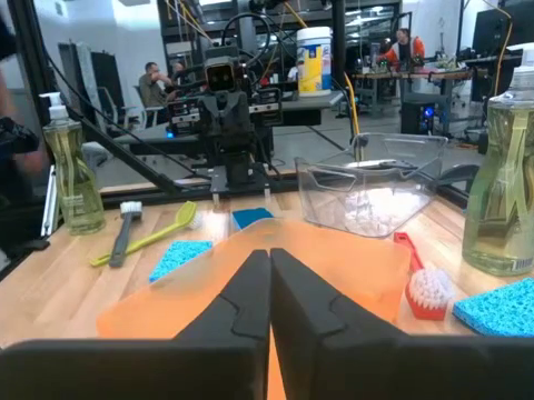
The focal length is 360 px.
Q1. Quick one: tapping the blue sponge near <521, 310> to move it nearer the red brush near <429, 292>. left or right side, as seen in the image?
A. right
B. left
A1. A

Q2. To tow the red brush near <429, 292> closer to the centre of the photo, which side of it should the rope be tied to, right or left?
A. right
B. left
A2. B

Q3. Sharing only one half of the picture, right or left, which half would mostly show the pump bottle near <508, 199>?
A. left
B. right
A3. B

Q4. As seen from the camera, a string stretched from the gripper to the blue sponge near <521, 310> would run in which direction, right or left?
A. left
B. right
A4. B

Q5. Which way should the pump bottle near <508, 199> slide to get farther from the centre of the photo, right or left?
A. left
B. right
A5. B

